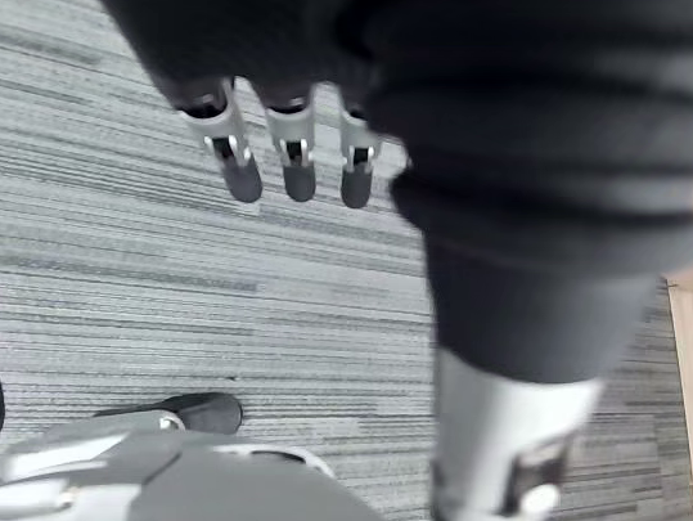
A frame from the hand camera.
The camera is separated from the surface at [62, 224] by 21.9 inches.
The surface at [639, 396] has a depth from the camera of 35.3 inches.
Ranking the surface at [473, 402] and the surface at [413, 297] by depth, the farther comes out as the surface at [413, 297].
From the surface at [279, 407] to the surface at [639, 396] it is 33.6 inches.
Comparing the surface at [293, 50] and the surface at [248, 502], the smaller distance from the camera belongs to the surface at [293, 50].
